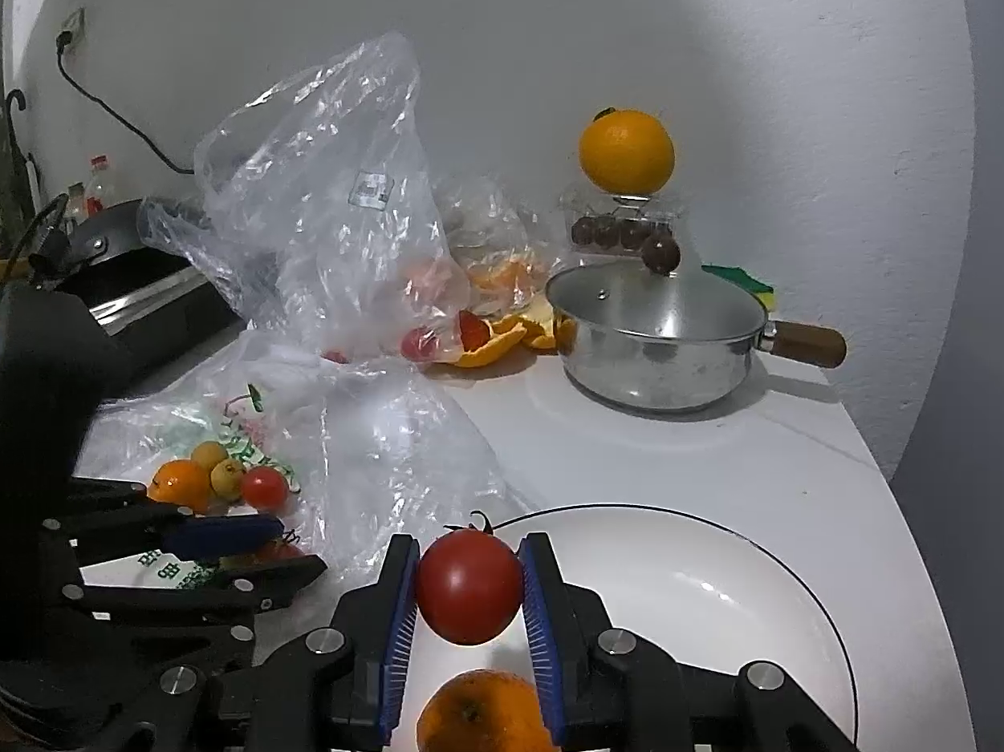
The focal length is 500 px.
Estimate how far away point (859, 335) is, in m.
0.515
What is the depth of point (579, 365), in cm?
33.9
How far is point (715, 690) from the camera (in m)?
0.065
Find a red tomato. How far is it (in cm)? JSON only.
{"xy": [469, 589], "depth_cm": 10.4}
